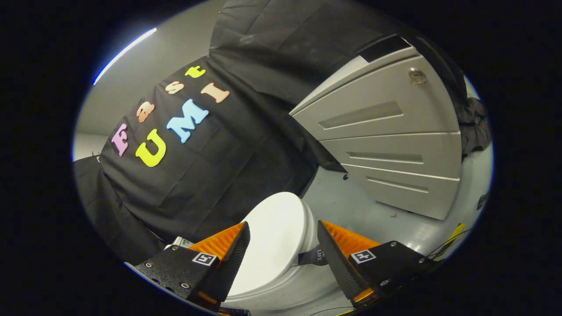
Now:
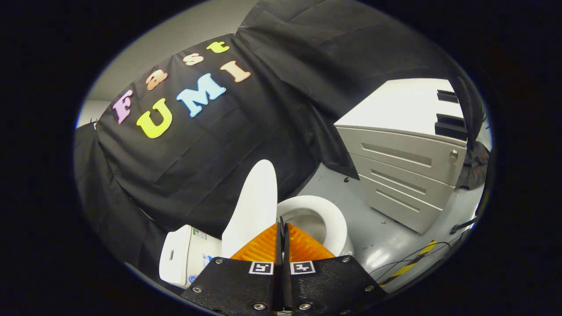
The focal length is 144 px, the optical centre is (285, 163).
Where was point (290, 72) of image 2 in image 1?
[262, 82]
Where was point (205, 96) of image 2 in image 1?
[191, 121]
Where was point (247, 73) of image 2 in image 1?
[226, 92]
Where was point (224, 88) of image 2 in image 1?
[206, 111]
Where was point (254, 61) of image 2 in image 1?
[231, 79]
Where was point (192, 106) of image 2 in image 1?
[181, 133]
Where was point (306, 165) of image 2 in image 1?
[303, 171]
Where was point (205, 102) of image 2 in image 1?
[192, 126]
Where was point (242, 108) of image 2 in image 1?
[227, 126]
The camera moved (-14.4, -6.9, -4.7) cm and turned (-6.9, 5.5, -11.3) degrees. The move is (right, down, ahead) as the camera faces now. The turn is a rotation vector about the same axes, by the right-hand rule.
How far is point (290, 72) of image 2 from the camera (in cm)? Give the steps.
Match in image 1: (262, 82)
Lens distortion: too large to triangulate
Depth ≈ 89.1 cm
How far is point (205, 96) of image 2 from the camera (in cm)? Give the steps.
Match in image 1: (191, 121)
Lens distortion: too large to triangulate
Depth ≈ 88.7 cm
